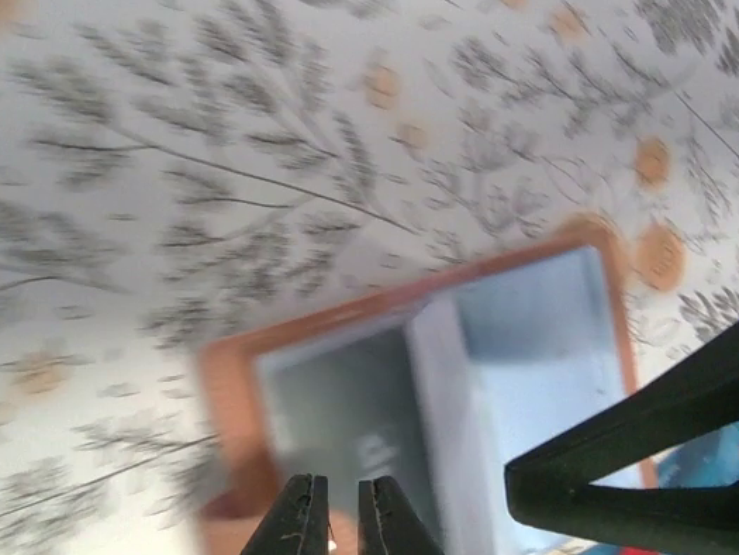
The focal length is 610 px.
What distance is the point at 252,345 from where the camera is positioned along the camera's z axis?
0.564 feet

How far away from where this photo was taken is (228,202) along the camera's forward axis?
17.0 centimetres

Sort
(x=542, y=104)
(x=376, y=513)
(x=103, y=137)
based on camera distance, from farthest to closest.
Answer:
1. (x=542, y=104)
2. (x=103, y=137)
3. (x=376, y=513)

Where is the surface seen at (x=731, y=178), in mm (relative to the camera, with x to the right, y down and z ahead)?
(162, -44, 281)

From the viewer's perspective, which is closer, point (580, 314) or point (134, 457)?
point (134, 457)

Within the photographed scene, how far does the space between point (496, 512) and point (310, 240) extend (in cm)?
11.5

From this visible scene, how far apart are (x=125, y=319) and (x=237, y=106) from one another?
0.220 ft

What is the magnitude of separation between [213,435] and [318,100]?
0.338 feet

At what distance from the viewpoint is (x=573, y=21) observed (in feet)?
0.78

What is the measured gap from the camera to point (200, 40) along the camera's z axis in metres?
0.17

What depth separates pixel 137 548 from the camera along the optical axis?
0.508 feet

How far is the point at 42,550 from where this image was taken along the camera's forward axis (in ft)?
0.47

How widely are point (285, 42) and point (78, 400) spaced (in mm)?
116

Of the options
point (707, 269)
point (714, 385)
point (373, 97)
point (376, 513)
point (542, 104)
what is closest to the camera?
point (376, 513)

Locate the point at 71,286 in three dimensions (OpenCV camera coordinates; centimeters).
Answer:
(-7.6, 0.2, 15.0)

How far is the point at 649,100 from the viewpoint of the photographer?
257mm

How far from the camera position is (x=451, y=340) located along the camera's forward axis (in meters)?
0.20

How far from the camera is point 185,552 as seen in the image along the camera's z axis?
0.16 meters

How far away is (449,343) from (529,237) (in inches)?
2.01

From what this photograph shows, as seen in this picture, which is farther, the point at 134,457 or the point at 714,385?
the point at 134,457

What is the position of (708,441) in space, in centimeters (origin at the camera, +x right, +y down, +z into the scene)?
(14.5, 7.0, 26.7)

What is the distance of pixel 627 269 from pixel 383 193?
0.371 ft

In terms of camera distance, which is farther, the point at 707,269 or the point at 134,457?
the point at 707,269
